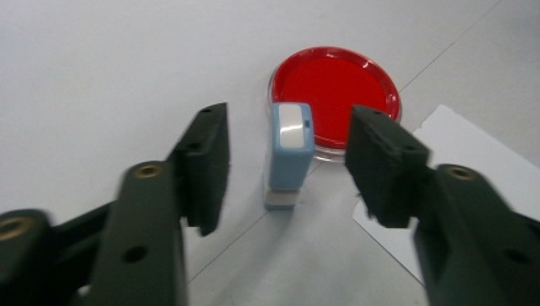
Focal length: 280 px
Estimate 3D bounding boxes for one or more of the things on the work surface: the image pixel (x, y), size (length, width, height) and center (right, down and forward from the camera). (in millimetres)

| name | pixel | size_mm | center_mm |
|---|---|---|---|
| light blue box | [292, 152] | [27, 16, 47] | [7, 4, 126] |

